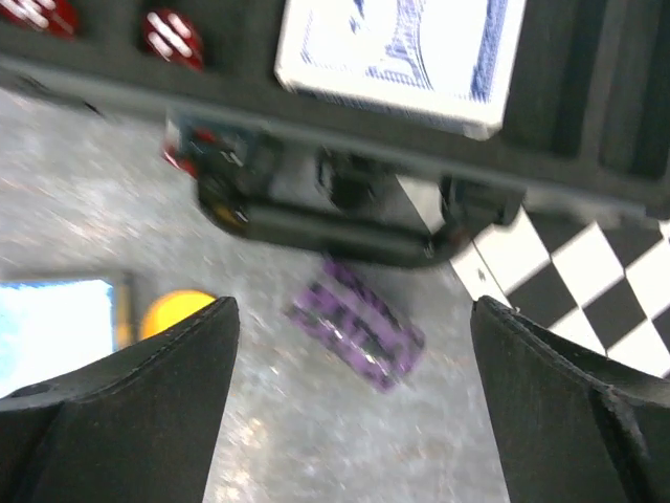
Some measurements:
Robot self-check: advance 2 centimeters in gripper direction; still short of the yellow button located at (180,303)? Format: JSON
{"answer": true}
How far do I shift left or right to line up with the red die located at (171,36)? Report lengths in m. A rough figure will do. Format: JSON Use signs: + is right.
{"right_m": -0.07}
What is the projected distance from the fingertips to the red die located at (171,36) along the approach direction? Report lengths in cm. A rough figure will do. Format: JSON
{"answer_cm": 10}
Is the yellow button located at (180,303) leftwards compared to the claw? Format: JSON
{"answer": true}
